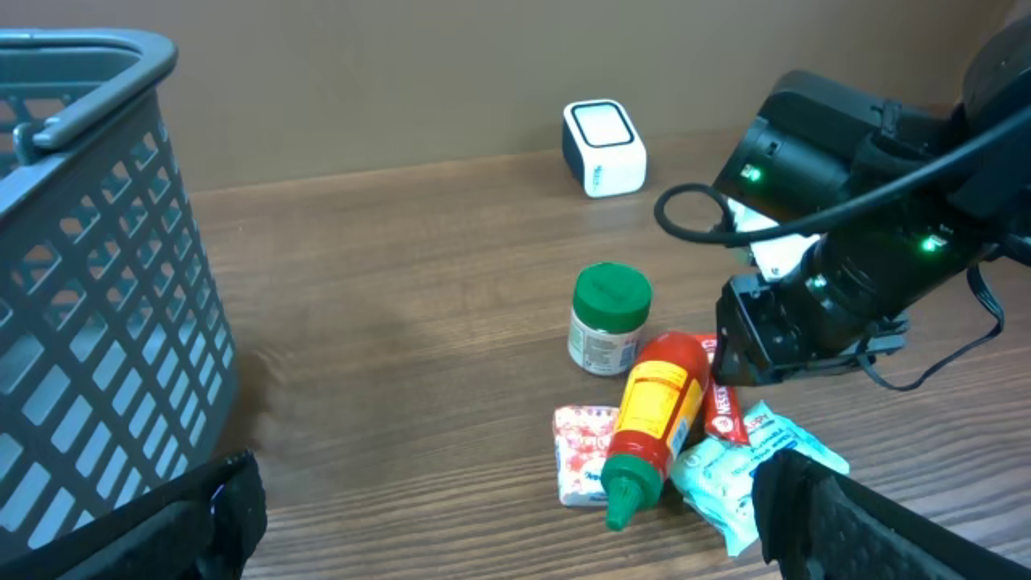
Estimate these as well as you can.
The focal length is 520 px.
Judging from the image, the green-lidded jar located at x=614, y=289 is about 10 cm long.
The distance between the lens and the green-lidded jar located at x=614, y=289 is 45 cm.
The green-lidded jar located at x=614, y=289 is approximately 6 cm in width.
